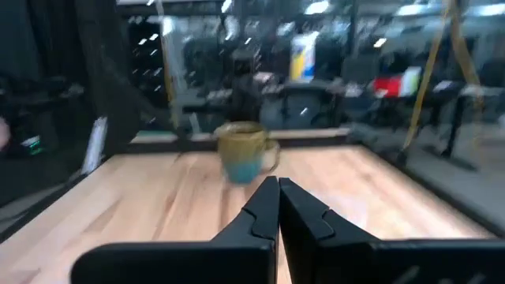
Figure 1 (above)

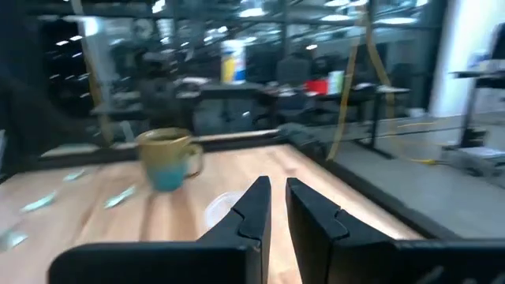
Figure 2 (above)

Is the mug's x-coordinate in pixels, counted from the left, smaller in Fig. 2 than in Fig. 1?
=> Yes
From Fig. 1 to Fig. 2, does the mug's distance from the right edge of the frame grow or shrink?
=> Grow
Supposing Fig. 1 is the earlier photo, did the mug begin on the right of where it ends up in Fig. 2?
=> Yes
